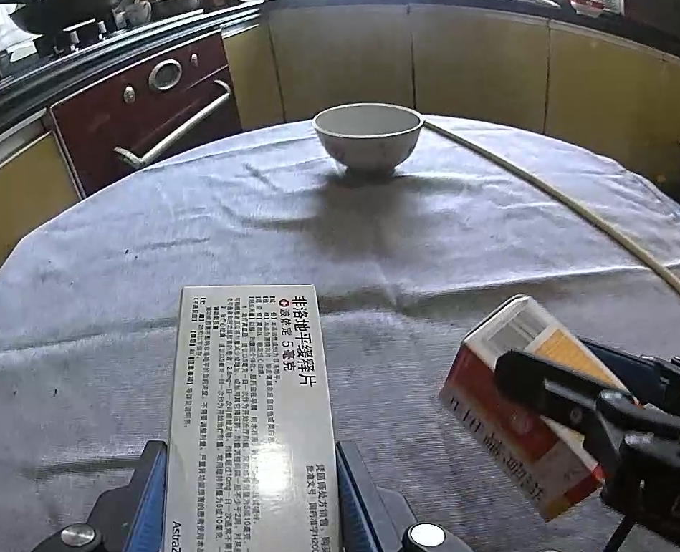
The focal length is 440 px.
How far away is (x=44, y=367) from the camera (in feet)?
0.871

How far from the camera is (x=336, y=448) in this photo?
0.112 metres

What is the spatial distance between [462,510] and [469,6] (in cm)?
132.6

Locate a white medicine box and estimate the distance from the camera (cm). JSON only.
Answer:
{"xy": [253, 457], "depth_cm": 10.4}

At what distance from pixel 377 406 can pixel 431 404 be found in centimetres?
3.1

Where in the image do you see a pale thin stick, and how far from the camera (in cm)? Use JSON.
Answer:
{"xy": [606, 228], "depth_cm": 37.4}

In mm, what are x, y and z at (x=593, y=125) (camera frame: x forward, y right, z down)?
(1197, 839, -503)

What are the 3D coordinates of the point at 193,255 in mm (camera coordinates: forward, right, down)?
(364, -124, -19)

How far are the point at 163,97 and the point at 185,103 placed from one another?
0.081m

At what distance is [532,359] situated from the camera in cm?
14.2

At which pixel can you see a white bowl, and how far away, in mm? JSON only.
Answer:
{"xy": [367, 139], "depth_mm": 407}

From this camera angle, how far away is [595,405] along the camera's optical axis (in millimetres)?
112

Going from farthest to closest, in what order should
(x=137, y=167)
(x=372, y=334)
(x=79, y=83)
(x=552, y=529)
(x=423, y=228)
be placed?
(x=137, y=167)
(x=79, y=83)
(x=423, y=228)
(x=372, y=334)
(x=552, y=529)

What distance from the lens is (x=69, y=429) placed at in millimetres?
224

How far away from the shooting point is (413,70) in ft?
4.044

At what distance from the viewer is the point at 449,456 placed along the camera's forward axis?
21.1 centimetres

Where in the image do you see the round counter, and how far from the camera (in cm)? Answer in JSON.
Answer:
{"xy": [119, 364], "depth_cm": 26.8}

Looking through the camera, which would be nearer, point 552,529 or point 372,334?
point 552,529

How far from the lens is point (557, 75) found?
1.139 m

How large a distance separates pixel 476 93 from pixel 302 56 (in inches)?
21.24

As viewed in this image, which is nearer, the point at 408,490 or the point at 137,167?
the point at 408,490
